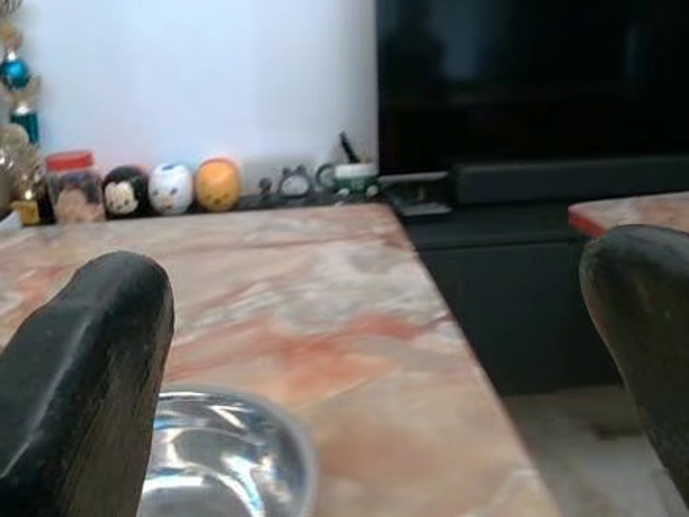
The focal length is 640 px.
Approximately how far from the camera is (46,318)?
0.240 ft

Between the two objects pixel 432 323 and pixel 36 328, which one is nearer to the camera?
pixel 36 328

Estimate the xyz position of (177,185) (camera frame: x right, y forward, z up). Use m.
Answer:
(-0.361, 1.362, 0.157)

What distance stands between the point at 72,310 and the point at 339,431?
1.067 feet

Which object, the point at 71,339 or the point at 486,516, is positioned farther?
the point at 486,516

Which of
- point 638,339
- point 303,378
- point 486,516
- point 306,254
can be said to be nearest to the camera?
point 638,339

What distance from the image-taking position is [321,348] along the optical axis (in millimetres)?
497

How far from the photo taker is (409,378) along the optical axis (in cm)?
44.6

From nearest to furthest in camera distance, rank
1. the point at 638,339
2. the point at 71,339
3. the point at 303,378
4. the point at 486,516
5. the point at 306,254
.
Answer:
the point at 71,339 → the point at 638,339 → the point at 486,516 → the point at 303,378 → the point at 306,254

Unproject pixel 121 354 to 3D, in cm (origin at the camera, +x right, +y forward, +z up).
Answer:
(-2.6, 7.2, -1.1)

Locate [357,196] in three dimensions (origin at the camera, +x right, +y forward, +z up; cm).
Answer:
(2.7, 138.1, 13.3)

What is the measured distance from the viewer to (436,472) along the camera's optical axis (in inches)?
13.48

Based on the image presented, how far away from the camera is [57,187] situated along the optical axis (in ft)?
4.230

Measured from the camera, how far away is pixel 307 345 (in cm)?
50.4

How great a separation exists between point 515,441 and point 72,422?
1.144 ft

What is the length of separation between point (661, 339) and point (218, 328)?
47.9 cm

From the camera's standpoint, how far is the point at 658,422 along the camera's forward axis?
8.8cm

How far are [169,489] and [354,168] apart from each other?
1.121 m

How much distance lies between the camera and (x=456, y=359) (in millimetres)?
474

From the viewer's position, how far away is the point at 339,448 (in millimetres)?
363

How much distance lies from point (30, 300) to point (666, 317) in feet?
2.099

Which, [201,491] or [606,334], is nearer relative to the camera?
[606,334]

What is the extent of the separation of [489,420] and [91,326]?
357 millimetres
